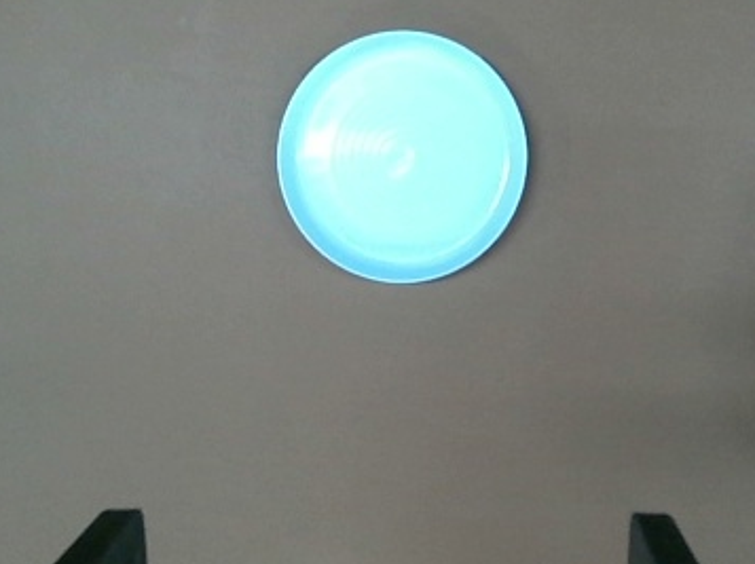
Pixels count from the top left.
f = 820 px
How much distance separates the camera from the round light-blue plate (centimetres)?
=> 61.8
How much distance separates the camera from the brown table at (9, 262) (centimetres)?
=> 64.6
is the round light-blue plate thinner than 30 centimeters across
=> Yes
How far is the brown table located from the round light-blue plate at (402, 155) (centimetres)?
=> 32.5
